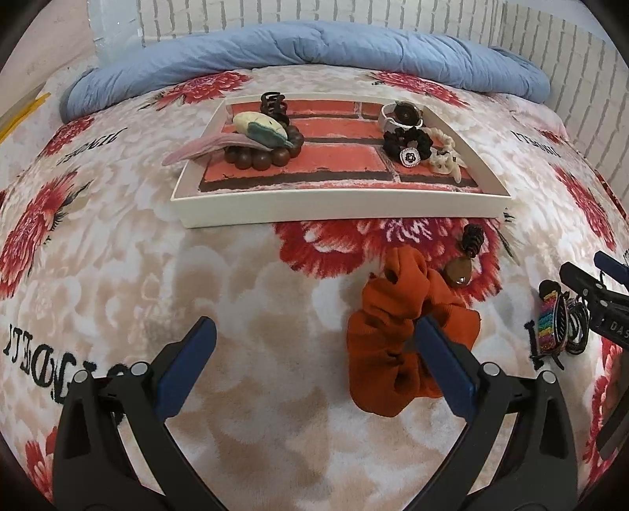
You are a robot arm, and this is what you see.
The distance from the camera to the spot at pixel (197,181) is 0.21 metres.
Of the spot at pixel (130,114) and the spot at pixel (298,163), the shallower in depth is the spot at pixel (298,163).
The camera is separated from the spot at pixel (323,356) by 0.14 metres.
